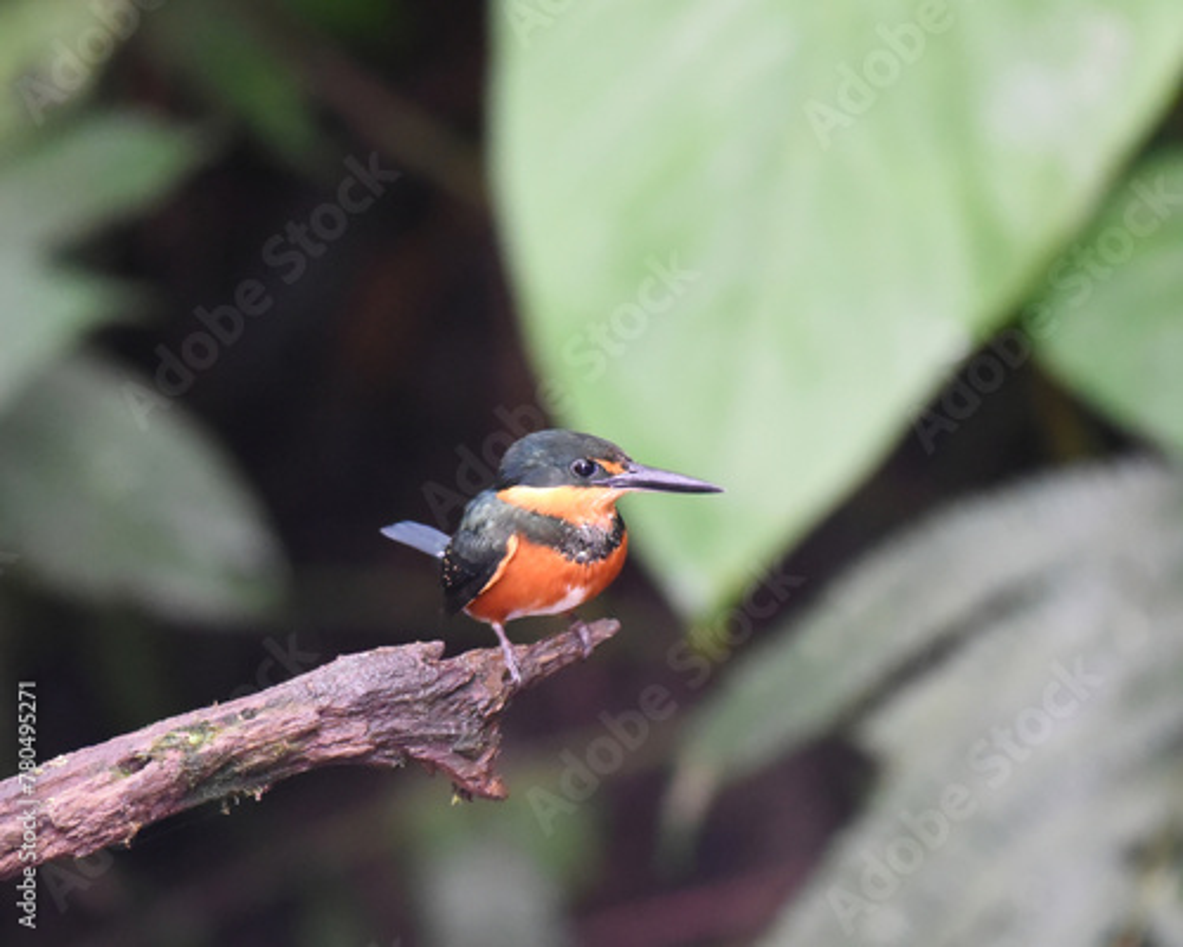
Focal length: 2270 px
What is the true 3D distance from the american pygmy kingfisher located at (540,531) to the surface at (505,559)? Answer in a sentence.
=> Going straight from the american pygmy kingfisher located at (540,531) to the surface at (505,559) covers 1.2 cm.
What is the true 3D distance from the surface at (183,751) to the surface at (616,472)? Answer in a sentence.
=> Going straight from the surface at (183,751) to the surface at (616,472) covers 14.8 cm.
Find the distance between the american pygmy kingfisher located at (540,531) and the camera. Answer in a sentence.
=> The depth of the american pygmy kingfisher located at (540,531) is 57.6 cm.
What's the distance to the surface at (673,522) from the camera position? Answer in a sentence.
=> The distance from the camera to the surface at (673,522) is 86.1 cm.
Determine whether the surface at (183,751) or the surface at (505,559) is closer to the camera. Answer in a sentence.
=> Of the surface at (183,751) and the surface at (505,559), the one in front from the camera's view is the surface at (183,751).
